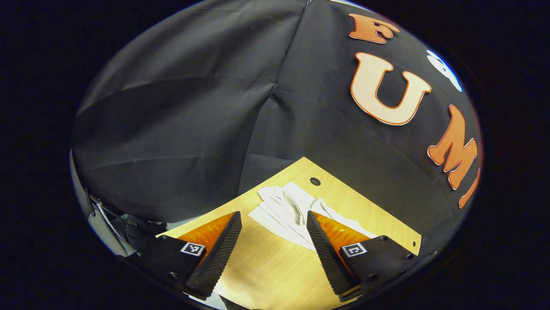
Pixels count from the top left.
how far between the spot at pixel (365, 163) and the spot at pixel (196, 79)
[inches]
About 32.3 in.

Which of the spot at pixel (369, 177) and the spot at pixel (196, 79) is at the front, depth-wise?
The spot at pixel (196, 79).

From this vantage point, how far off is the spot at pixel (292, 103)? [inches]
About 23.5 in.

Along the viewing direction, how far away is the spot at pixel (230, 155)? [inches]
About 27.4 in.

